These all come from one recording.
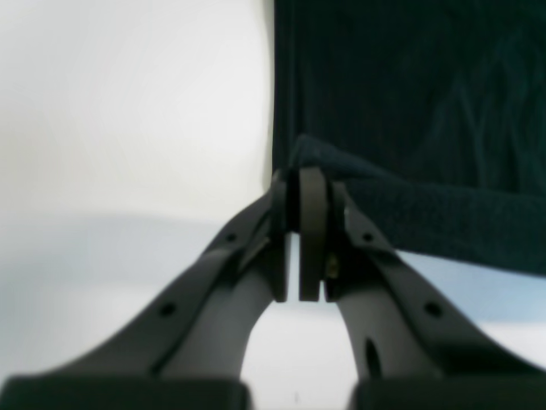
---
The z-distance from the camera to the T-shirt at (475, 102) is 0.257 m.
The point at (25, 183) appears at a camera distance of 0.247 m.
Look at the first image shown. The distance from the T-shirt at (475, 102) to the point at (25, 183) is 0.369 m.
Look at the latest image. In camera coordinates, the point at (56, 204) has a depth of 0.243 m.
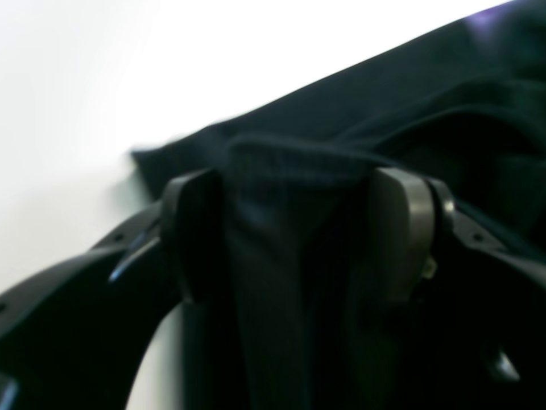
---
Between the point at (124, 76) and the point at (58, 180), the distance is 0.061 m.
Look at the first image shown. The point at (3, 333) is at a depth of 0.222 m.
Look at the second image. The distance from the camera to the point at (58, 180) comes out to 0.153 m.
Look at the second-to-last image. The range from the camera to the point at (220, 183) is 0.248 m.
